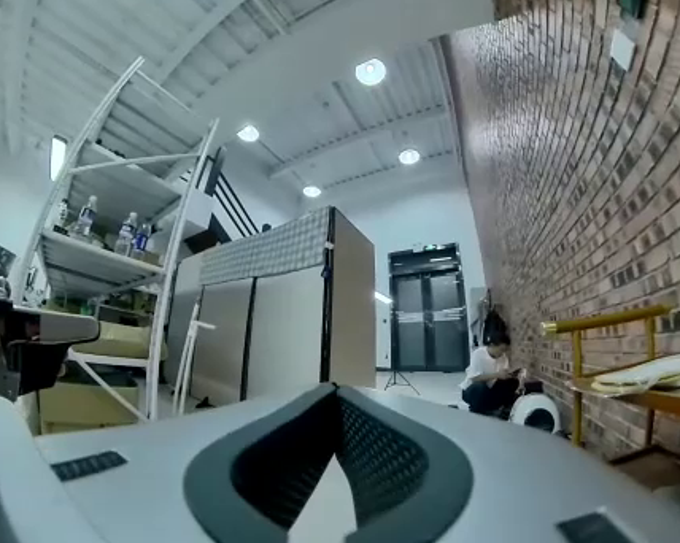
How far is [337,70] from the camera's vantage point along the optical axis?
1408mm

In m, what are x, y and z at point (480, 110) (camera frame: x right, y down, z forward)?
(1.589, -1.808, 2.166)

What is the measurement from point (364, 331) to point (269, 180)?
6112mm

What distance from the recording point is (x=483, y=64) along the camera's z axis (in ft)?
4.807

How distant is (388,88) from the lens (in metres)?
4.286

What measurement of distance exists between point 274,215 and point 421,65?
5215mm

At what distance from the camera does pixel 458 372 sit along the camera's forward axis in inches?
190.67

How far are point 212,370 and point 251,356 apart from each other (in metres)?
0.618

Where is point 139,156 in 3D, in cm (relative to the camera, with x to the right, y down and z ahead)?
(-138.8, -79.1, 126.4)

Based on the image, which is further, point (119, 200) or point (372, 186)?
point (372, 186)

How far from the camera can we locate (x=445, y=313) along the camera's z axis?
17.567ft

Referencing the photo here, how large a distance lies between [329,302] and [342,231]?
618 mm

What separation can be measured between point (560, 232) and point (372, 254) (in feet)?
5.487

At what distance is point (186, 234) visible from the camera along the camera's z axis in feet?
12.756

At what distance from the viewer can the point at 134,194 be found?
1034 millimetres

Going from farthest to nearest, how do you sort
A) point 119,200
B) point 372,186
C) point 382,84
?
point 372,186 → point 382,84 → point 119,200

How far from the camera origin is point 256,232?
4.912 metres

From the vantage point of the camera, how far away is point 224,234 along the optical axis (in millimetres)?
4095

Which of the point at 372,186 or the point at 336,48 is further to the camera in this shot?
the point at 372,186

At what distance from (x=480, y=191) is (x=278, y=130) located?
15.971 ft

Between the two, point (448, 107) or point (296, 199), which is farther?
point (296, 199)

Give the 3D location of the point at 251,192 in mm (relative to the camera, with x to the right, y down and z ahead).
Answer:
(-2371, -2114, 6049)

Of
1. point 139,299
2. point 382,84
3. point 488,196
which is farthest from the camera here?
point 382,84
